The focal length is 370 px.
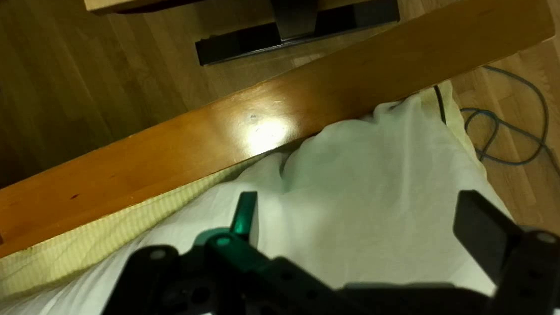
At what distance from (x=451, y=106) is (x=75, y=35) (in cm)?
121.5

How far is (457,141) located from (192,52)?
1.032m

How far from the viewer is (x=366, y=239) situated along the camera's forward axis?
0.277m

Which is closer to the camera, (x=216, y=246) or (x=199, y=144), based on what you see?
(x=216, y=246)

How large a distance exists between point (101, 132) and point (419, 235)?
3.940ft

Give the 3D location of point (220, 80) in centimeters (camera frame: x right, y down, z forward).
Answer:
(-19.3, -25.1, 120.8)

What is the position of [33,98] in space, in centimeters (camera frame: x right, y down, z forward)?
(-81.4, -19.7, 124.3)

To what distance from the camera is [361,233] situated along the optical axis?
27.8 cm

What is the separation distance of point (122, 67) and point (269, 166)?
106.2cm

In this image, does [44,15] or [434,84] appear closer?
[434,84]

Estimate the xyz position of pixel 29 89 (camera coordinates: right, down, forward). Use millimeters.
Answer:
(-827, -226, 1240)

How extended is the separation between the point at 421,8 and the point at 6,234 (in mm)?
1196

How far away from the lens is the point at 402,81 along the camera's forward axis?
1.119 ft

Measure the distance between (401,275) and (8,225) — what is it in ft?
1.235

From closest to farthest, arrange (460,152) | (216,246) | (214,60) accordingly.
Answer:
(216,246)
(460,152)
(214,60)

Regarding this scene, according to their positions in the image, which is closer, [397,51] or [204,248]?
[204,248]

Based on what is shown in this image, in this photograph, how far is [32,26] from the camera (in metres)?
1.214

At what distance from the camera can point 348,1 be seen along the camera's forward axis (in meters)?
1.161

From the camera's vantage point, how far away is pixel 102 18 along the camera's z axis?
1.199 meters

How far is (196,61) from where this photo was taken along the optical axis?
1203 mm

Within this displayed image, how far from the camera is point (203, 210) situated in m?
0.330

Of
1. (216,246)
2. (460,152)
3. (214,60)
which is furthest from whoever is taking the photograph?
(214,60)

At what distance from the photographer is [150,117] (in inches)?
48.48
